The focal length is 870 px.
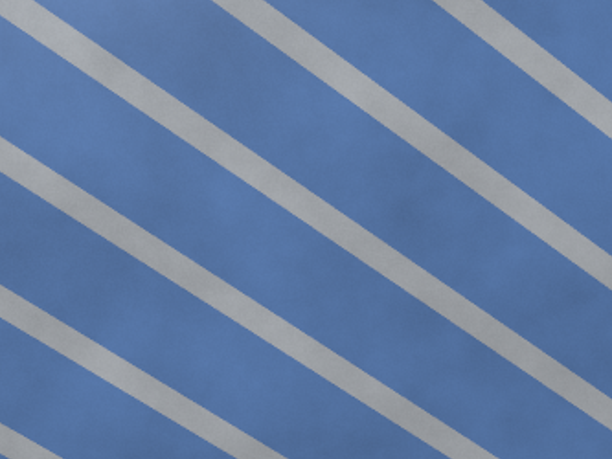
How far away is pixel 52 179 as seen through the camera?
0.311 metres

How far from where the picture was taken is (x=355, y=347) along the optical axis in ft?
1.125

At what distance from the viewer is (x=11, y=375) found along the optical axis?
1.075ft

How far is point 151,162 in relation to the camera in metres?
0.315

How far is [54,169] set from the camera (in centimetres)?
31.1

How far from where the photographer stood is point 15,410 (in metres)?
0.331
